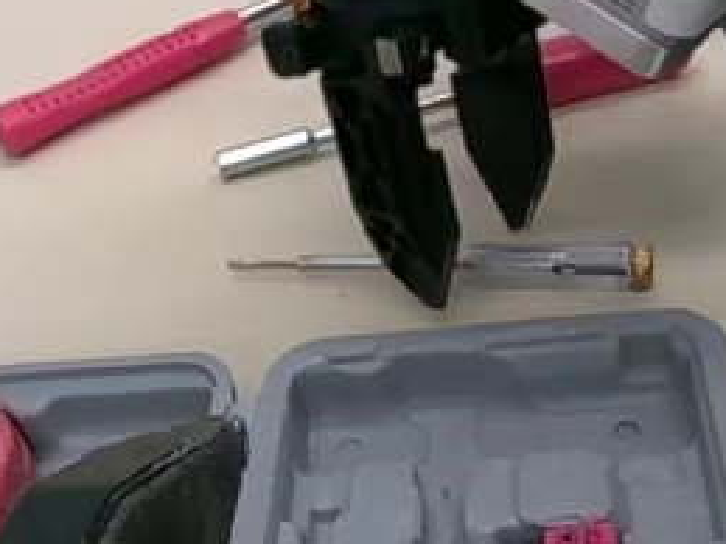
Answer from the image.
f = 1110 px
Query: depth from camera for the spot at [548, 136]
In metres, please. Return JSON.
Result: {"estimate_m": 0.314}
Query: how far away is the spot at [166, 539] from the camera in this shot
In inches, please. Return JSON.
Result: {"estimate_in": 3.2}
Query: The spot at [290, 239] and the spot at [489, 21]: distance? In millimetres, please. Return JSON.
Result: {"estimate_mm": 130}
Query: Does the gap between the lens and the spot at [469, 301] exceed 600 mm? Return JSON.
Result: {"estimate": false}
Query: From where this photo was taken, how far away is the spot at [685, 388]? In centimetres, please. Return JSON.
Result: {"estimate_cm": 27.2}
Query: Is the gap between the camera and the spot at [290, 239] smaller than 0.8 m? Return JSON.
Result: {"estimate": true}
